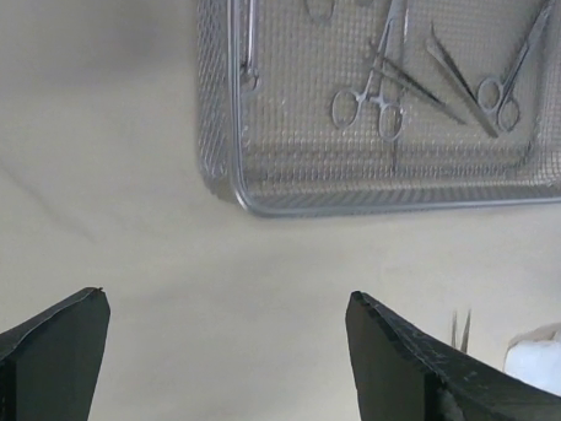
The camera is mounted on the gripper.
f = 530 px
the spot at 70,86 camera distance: 30cm
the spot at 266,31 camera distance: 35cm
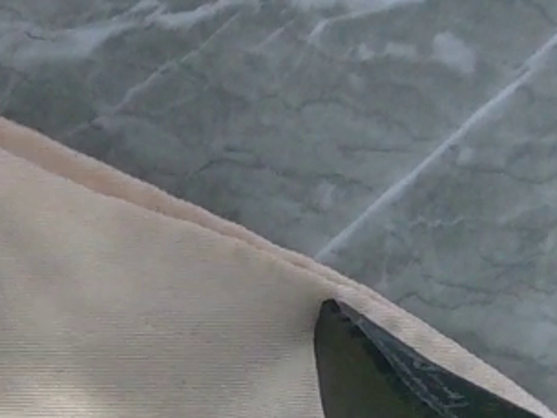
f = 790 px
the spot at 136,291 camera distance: 14cm
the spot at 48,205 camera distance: 14cm
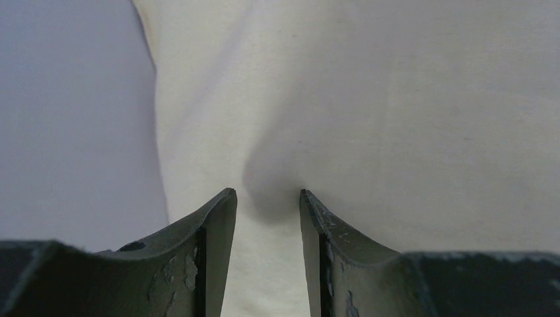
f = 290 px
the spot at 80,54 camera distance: 18cm
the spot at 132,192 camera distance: 20cm
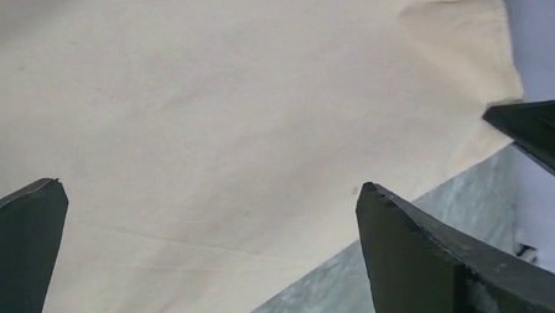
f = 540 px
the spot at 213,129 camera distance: 31cm
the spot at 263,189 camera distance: 33cm
